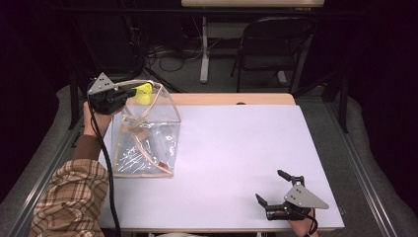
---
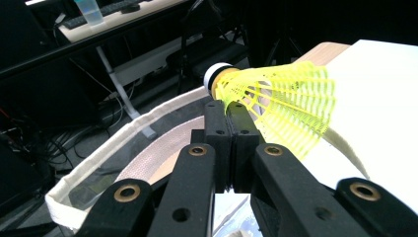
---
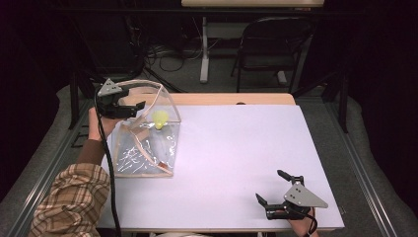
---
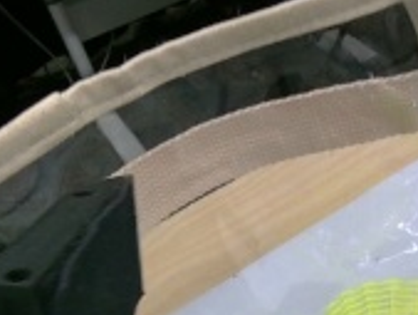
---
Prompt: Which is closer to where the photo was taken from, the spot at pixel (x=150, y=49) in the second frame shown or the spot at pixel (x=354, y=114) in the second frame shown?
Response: The spot at pixel (x=354, y=114) in the second frame shown

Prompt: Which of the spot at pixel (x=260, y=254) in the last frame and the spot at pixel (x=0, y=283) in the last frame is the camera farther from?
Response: The spot at pixel (x=260, y=254) in the last frame

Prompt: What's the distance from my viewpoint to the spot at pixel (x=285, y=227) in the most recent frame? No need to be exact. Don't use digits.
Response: One foot

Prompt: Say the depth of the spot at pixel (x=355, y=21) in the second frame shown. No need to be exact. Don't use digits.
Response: Four feet

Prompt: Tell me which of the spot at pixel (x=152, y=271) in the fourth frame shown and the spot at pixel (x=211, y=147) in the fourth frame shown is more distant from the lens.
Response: The spot at pixel (x=152, y=271) in the fourth frame shown

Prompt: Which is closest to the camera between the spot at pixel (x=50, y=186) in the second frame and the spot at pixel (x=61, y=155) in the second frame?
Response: The spot at pixel (x=50, y=186) in the second frame

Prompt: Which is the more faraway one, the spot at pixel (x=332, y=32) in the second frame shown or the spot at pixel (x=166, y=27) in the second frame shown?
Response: The spot at pixel (x=166, y=27) in the second frame shown

